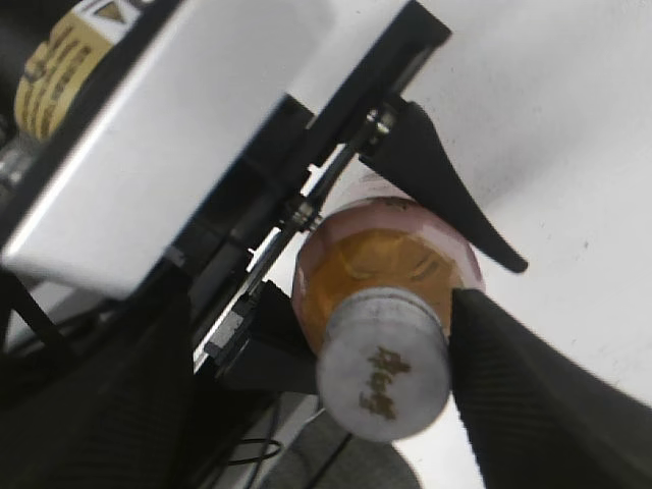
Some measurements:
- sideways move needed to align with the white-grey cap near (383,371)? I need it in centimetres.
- Around 1.2 centimetres to the right.
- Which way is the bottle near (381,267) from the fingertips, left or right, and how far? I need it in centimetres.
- That's 1.7 centimetres to the right.
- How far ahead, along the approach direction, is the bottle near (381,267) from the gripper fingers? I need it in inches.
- The bottle near (381,267) is 0.9 inches ahead.
